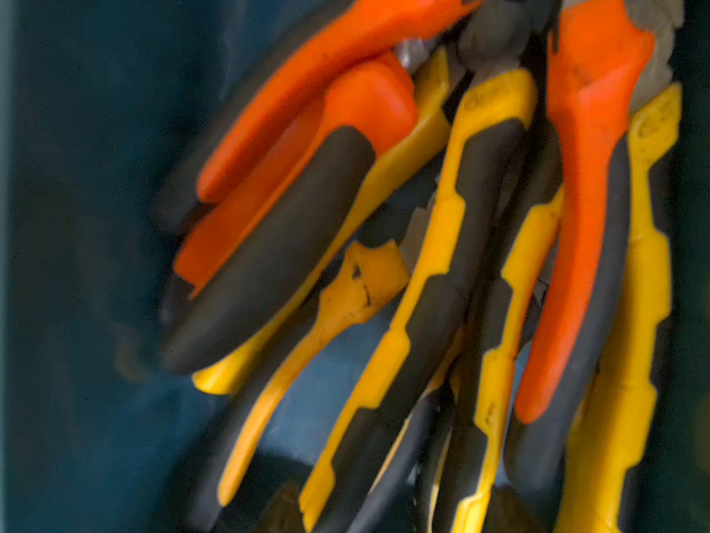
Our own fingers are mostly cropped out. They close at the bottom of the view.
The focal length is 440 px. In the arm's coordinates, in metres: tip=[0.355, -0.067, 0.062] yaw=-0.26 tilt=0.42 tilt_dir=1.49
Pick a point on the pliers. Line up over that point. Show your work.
Pliers: pixel (443, 263)
Going straight down, the gripper lands at: (397, 445)
Gap right in the image ≈ 0.012 m
Gap up in the image ≈ 0.050 m
Image right, in the arm's axes = (cos(yaw), sin(yaw)) = (cos(-0.26), sin(-0.26)) = (0.966, -0.257)
Image up, in the arm's axes = (-sin(yaw), cos(yaw)) = (0.257, 0.966)
Move = gap right × image right + gap up × image up = 0.012 × (0.966, -0.257) + 0.050 × (0.257, 0.966) = (0.024, 0.045) m
New position = tip + move = (0.355, -0.067) + (0.024, 0.045) = (0.379, -0.022) m
Distance to move = √(0.024² + 0.045²) = 0.051 m
Already lined up (within 0.02 m)? 0.051 ≥ 0.02, so no
